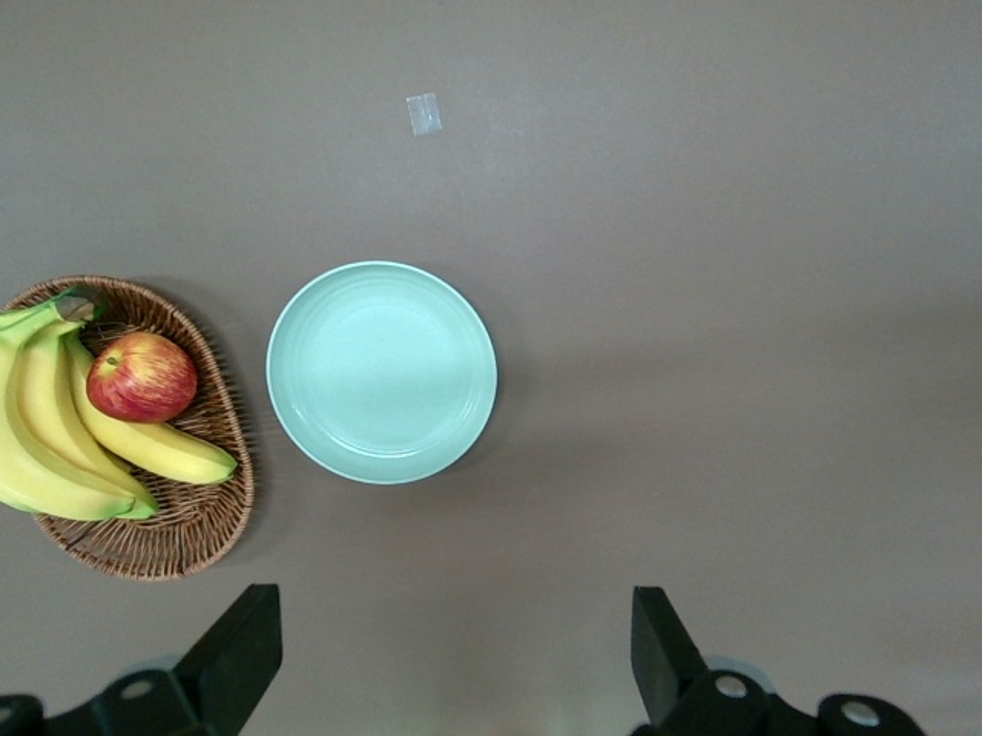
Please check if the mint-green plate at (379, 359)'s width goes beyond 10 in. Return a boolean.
false
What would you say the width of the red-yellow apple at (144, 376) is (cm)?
roughly 7.5 cm
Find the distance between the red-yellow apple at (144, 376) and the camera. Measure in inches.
roughly 18.1 in
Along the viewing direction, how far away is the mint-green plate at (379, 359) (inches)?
roughly 20.9 in
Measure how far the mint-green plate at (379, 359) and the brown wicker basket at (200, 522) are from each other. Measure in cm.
roughly 23.1 cm
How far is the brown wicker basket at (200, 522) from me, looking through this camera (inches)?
roughly 21.7 in
